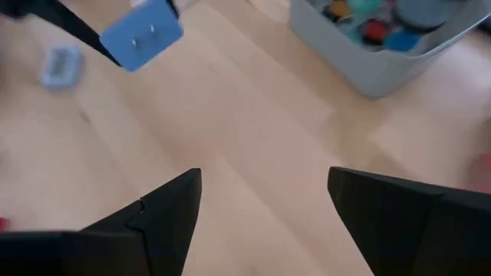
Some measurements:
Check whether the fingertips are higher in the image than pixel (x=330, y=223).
yes
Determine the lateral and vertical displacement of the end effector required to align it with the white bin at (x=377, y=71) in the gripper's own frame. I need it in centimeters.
right by 13.0; up by 2.9
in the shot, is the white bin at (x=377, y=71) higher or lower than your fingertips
higher
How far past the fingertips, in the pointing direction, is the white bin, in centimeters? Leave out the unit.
17.8
